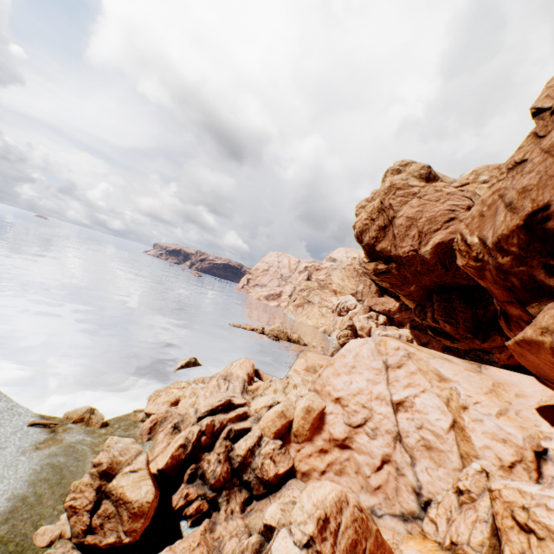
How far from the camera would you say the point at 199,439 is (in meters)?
13.4

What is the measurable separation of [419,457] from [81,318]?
1564 inches

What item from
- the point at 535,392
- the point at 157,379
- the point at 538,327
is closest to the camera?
the point at 538,327

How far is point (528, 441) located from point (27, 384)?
92.4ft

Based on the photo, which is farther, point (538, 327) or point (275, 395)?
point (275, 395)

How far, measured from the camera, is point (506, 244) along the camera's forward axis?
34.2ft

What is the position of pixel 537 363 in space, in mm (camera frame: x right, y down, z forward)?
(8355, 2785, 8867)

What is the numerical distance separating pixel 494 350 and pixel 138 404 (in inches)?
1781

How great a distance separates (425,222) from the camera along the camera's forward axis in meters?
37.3

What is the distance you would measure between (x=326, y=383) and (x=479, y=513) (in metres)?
7.06

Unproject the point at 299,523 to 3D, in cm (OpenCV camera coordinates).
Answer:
(65, 722, 812)

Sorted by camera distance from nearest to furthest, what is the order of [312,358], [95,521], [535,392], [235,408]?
[95,521]
[535,392]
[235,408]
[312,358]

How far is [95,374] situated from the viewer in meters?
23.6

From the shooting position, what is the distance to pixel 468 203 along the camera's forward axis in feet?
118

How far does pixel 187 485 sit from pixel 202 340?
30149 mm

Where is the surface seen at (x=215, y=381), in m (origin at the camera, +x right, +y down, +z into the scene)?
(-3.97, 6.78, 18.02)

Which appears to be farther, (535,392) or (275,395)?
(275,395)

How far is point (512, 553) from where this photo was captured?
7320 millimetres

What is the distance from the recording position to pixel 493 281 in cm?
1163

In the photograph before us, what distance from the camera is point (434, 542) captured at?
977cm

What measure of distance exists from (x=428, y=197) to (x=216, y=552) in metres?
43.5

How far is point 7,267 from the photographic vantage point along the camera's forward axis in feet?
163
